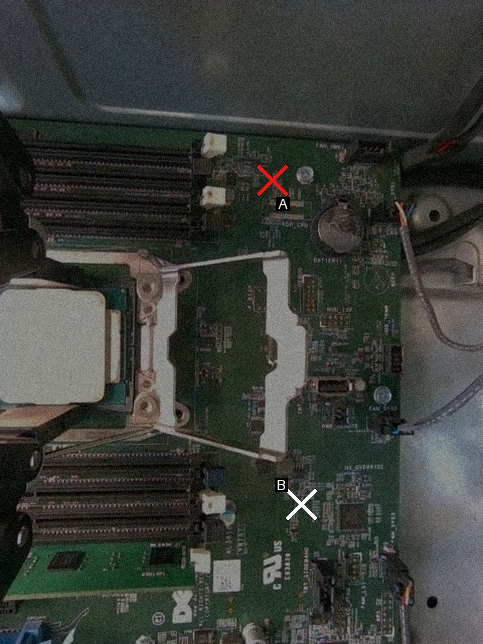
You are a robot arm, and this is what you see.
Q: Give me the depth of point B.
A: 16.7 centimetres or so.
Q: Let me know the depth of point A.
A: About 17.0 centimetres.
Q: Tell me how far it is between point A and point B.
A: Around 13.8 centimetres, point to point.
